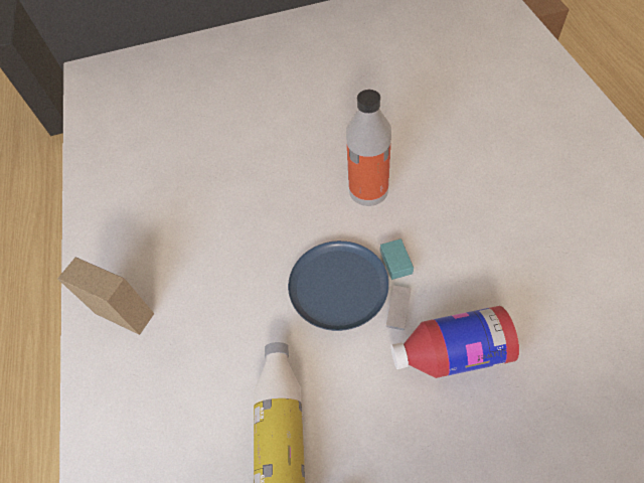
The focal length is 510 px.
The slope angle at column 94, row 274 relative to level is 0°.
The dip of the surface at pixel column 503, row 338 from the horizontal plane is 28°.
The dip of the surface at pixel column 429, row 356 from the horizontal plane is 50°.
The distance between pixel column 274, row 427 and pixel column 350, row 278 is 236 mm.
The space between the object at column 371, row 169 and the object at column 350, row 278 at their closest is 77 mm.
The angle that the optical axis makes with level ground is 57°.
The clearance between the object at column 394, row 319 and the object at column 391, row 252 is 12 mm.
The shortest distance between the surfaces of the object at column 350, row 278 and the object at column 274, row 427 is 46 mm.
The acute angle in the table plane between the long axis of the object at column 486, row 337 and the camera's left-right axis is 11°.
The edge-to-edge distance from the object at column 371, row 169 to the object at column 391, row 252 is 81 mm.
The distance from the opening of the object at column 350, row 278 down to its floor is 10 mm.
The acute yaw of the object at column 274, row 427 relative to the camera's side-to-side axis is 86°.
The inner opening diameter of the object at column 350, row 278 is 137 mm.
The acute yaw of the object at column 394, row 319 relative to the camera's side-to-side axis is 76°.
